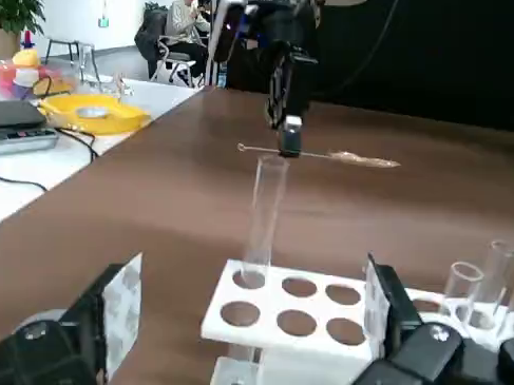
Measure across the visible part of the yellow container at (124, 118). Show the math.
True span ≈ 20.3 cm
Opposite edges: (45, 112), (149, 117)
Span in the image = √((149 − 45)² + (117 − 112)²) = 104 px
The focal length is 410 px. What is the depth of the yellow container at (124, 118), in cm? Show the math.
Distance from the camera = focal length × true span ÷ span in the image = 410 × 20.3 ÷ 104 = 80.0 cm
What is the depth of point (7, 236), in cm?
43.2
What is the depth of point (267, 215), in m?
0.268
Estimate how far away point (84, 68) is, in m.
1.063
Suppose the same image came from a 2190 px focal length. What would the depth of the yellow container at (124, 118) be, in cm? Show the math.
Distance from the camera = focal length × true span ÷ span in the image = 2190 × 20.3 ÷ 104 = 427.5 cm
